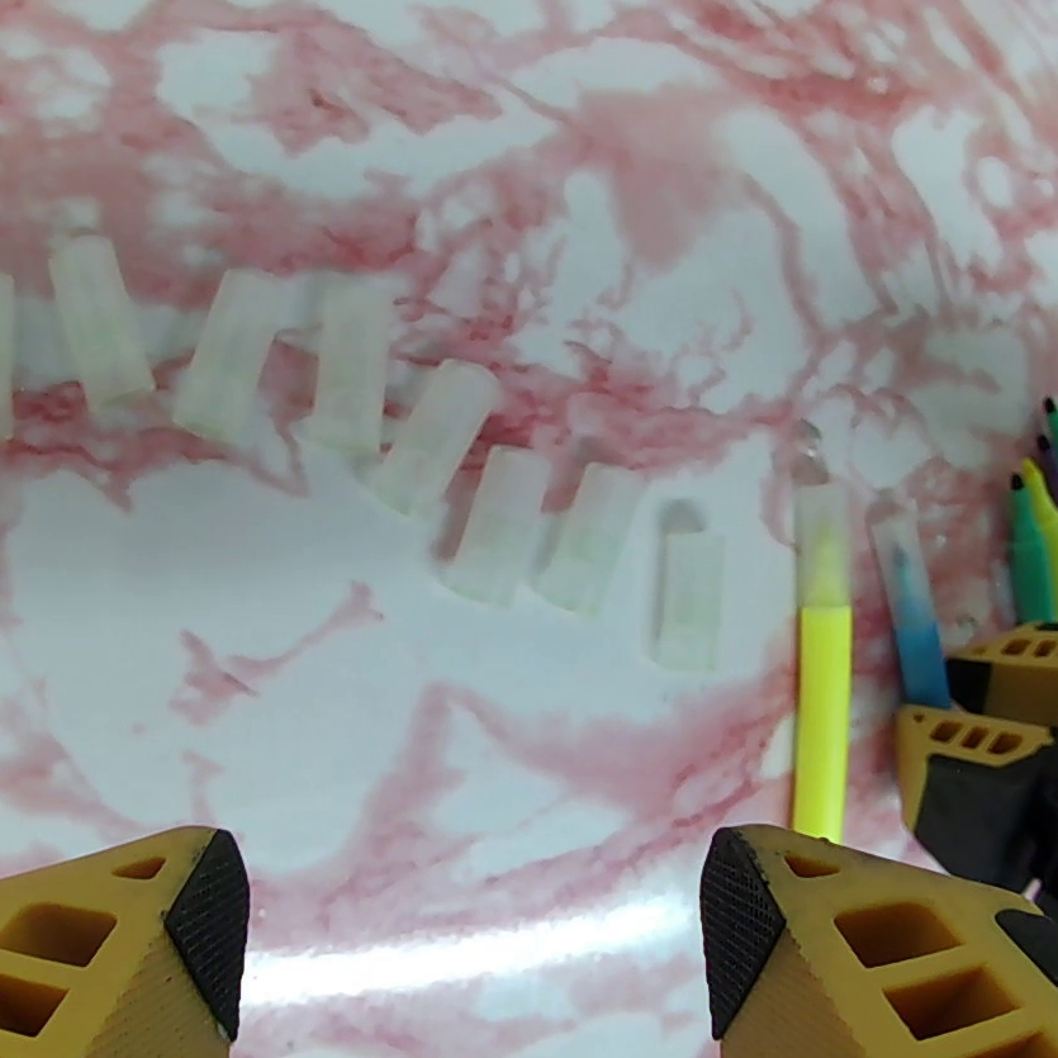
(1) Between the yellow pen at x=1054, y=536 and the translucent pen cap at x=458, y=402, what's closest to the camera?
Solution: translucent pen cap
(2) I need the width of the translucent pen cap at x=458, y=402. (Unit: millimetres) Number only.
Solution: 16
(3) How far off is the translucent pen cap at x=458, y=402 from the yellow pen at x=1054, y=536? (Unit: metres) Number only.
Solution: 0.248
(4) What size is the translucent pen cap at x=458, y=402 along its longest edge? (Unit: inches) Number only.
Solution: 1.6
